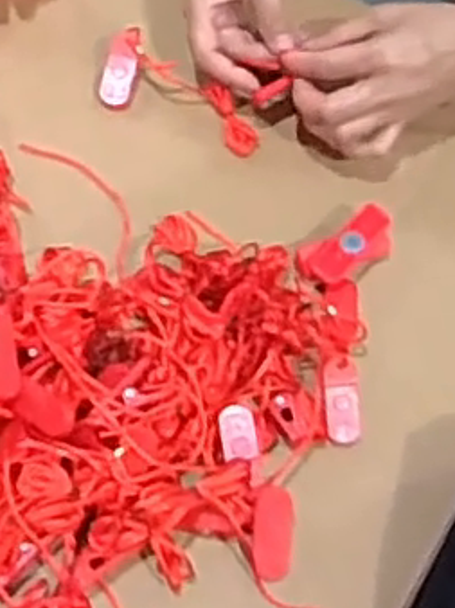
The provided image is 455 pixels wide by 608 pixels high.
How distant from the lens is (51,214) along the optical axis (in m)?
0.673

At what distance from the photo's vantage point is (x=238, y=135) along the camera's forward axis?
69.9 centimetres

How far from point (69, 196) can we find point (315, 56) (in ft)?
0.575

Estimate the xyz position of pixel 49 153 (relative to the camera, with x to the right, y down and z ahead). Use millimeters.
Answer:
(-114, -96, 686)

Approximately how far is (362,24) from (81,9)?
0.192m

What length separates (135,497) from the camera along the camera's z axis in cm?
56.2

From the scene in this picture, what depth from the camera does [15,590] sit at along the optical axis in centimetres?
57.8

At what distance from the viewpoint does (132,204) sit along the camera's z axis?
0.684 metres

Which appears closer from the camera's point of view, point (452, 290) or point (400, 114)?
point (400, 114)

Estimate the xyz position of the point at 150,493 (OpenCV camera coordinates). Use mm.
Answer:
(-40, 98, 562)

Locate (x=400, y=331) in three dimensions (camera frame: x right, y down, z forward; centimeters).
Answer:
(14.1, 2.3, 90.2)

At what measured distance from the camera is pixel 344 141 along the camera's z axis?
67.3cm

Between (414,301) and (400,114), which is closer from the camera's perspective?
(400,114)

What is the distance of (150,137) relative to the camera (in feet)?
2.303

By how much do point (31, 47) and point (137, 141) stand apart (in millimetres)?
100

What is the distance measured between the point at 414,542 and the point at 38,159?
32.6 cm

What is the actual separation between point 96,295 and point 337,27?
23.4cm

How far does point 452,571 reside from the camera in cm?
60.7

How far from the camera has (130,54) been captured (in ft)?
2.284

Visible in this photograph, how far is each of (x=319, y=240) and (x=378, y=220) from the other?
3.8 centimetres
